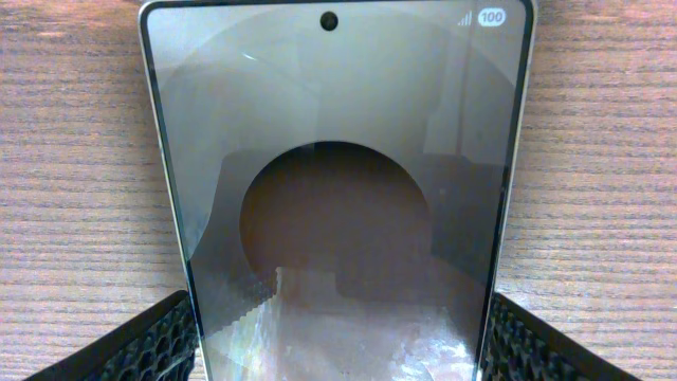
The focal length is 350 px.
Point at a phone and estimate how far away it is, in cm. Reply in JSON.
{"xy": [336, 106], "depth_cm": 7.9}
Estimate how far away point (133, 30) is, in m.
0.086
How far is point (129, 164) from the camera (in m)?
0.096
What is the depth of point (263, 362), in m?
0.102
